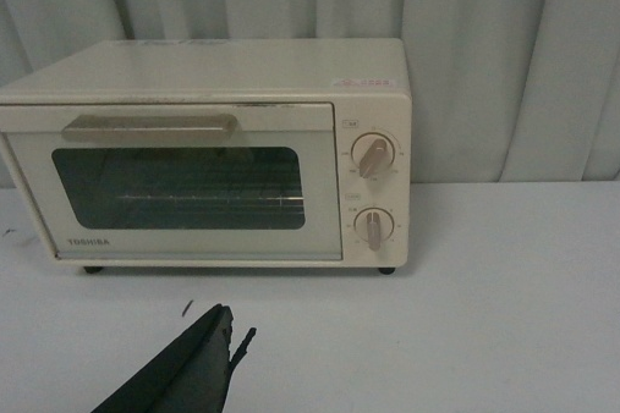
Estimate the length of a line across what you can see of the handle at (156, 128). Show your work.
Physical span: about 13.0 cm
Edge pixels: (64, 128), (234, 128)
Span in pixels = 234 - 64 = 170 px
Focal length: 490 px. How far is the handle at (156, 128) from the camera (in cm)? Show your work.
Depth = focal length * physical span / span in pixels = 490 * 13.0 / 170 = 37.5 cm
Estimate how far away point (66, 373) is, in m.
0.404
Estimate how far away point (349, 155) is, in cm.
38.7
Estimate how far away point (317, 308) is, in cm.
46.7
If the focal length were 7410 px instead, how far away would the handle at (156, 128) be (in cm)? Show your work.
Depth = focal length * physical span / span in pixels = 7410 * 13.0 / 170 = 566.6 cm
